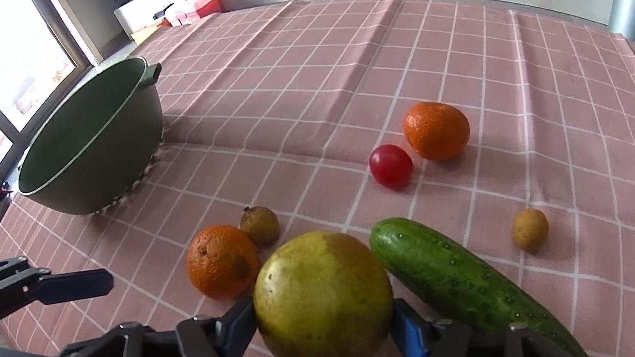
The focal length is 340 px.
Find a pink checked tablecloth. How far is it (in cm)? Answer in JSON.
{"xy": [533, 69], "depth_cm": 27.2}
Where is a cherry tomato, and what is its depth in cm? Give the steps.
Position in the image: (391, 167)
Edges: (368, 158), (412, 174)
Size in pixels = sqrt((412 - 368)^2 + (174 - 158)^2) = 47 px
Physical size ≈ 3.2 cm
Depth = focal length * physical size / size in pixels = 340 * 3.2 / 47 = 23.1 cm
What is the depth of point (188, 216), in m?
0.266
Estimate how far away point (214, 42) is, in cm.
45.7
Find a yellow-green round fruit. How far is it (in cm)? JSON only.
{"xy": [324, 304], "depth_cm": 10.9}
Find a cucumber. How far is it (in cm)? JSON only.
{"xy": [470, 281], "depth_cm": 15.0}
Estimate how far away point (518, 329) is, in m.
0.085
